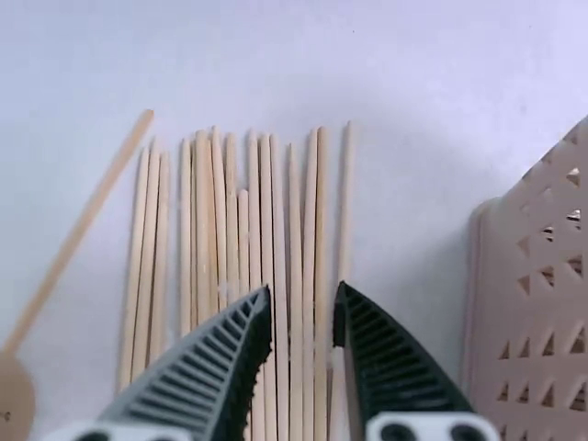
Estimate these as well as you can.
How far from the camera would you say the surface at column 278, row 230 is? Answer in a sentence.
I'd say 217 millimetres.
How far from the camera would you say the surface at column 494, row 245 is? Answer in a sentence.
I'd say 200 millimetres.
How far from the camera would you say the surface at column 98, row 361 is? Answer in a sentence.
I'd say 202 millimetres.
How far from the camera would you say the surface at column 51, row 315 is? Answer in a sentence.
I'd say 205 millimetres.
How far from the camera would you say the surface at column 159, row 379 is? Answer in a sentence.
I'd say 95 millimetres.
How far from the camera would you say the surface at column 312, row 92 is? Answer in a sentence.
I'd say 238 millimetres.
